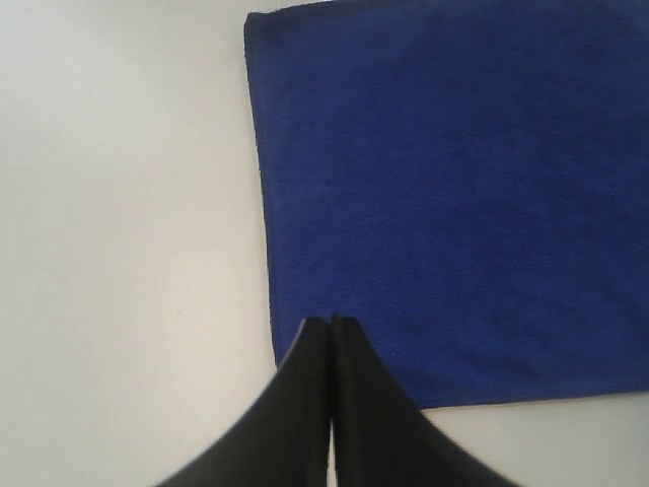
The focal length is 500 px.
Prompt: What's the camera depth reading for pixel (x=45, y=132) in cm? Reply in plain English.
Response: Seen from the camera, pixel (x=45, y=132) lies at a depth of 39 cm.

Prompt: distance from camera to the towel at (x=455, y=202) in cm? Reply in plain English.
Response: By my estimate, the towel at (x=455, y=202) is 34 cm from the camera.

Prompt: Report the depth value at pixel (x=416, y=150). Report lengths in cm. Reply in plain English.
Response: Pixel (x=416, y=150) has a depth from the camera of 35 cm.

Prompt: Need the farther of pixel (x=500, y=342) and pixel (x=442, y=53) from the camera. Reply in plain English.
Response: Ranking pixel (x=500, y=342) and pixel (x=442, y=53) by depth, the farther comes out as pixel (x=442, y=53).

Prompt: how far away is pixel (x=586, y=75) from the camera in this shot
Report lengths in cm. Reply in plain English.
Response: From the lens, pixel (x=586, y=75) is about 35 cm away.

